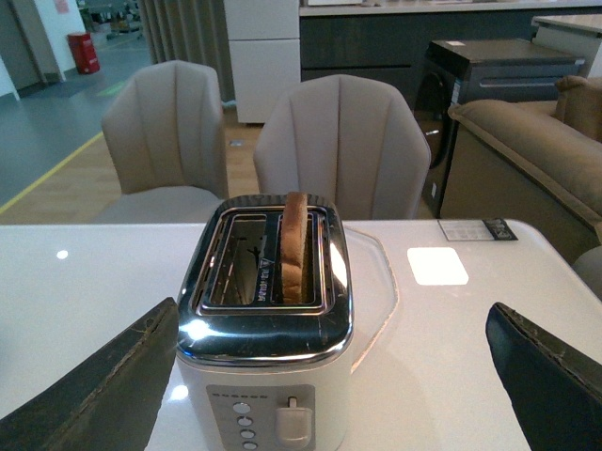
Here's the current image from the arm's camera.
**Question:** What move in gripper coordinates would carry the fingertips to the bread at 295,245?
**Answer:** Left by 1.3 cm, down by 10.8 cm, forward by 20.4 cm

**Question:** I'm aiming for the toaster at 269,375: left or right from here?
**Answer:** Left

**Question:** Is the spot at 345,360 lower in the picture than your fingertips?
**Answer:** Yes

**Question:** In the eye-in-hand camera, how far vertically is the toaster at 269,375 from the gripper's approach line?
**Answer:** Down by 16.0 cm

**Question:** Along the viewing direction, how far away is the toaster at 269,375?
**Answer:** 27.4 cm

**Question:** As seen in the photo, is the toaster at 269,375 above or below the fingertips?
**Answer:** Below

